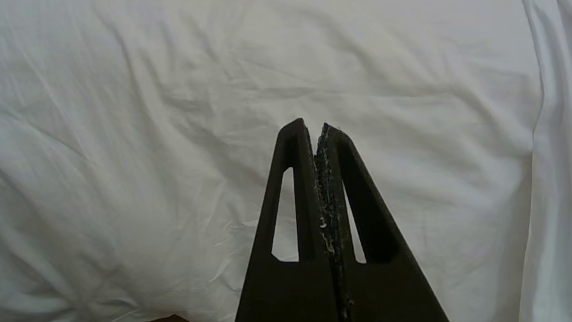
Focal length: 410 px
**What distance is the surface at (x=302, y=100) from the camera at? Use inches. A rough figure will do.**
That's 15 inches.

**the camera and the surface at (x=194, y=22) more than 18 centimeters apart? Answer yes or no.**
Yes.

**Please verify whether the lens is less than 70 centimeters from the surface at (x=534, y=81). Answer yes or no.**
Yes.

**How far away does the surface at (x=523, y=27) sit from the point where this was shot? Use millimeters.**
Roughly 372 millimeters.

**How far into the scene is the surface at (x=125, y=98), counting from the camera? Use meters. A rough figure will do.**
It's 0.39 meters away.

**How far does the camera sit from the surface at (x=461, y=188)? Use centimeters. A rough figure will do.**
Looks like 38 centimeters.

